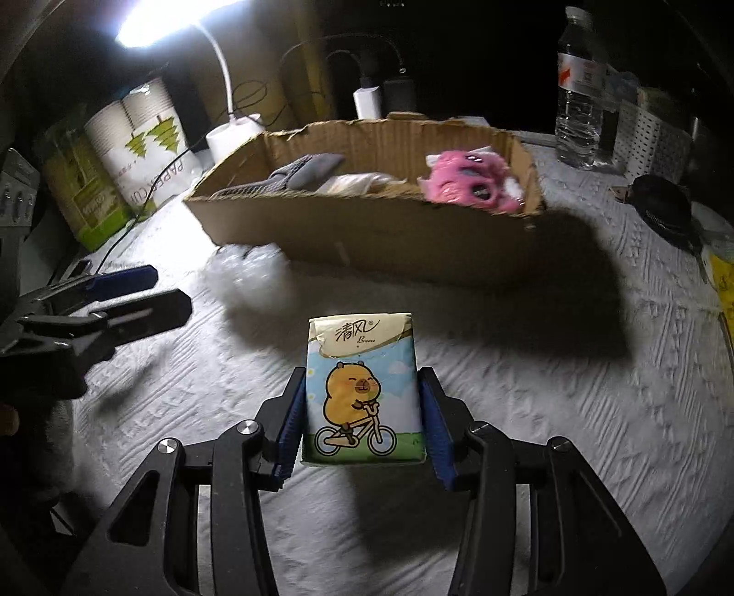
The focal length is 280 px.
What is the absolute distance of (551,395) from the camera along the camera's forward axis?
0.405 ft

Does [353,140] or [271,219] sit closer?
[271,219]

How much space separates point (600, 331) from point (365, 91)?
35.3 cm

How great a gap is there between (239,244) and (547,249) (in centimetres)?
25.6

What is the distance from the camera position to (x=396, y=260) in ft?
0.588

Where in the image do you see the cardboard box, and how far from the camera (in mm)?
(367, 243), 173 mm

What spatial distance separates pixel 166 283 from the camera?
0.234 meters

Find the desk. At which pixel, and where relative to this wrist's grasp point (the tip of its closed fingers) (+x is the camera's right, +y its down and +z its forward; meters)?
(574, 404), offset (0.118, 0.022, -0.010)

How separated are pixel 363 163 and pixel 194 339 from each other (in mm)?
217

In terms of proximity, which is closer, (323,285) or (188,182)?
(323,285)

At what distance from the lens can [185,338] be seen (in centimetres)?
18.7

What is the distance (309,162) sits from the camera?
0.733ft

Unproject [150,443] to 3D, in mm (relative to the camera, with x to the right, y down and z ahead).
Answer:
(-148, 99, 137)

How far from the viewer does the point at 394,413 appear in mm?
92

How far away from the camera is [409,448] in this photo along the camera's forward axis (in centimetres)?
8.6

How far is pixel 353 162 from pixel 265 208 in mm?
125

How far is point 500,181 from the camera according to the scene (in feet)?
0.536

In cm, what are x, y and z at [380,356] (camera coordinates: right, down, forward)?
(0.7, 2.0, 10.2)

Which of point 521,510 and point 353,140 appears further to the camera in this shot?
point 353,140
